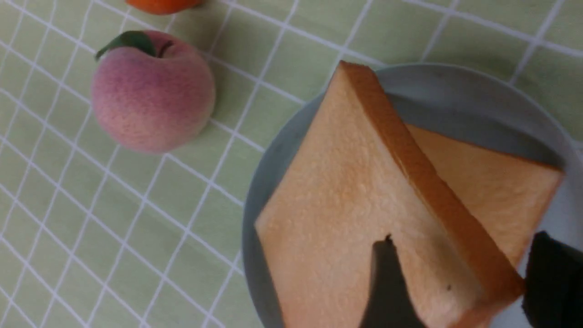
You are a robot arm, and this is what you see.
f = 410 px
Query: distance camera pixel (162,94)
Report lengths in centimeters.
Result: About 24.9 cm
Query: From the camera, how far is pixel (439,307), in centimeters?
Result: About 13.1 cm
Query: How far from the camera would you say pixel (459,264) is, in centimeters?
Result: About 12.3 cm
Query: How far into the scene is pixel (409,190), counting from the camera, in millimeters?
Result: About 143 mm
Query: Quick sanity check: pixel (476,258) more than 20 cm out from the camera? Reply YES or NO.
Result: NO
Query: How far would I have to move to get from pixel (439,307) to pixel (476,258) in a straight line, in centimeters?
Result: About 2.2 cm
